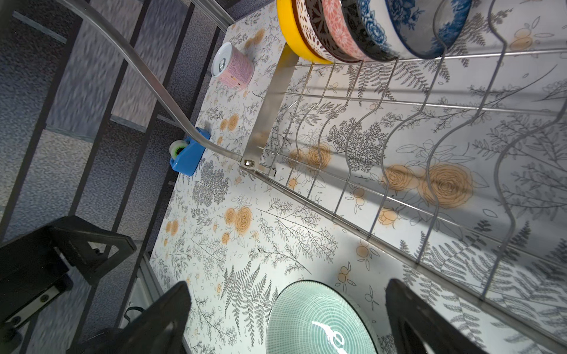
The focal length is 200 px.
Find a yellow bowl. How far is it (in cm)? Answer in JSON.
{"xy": [286, 16], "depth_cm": 21.2}
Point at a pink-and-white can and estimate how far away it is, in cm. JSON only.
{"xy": [233, 67], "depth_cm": 41.7}
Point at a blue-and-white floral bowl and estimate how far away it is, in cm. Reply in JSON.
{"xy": [402, 19], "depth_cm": 20.2}
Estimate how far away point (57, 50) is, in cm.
42.4
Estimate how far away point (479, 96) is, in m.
0.183
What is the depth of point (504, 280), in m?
0.148
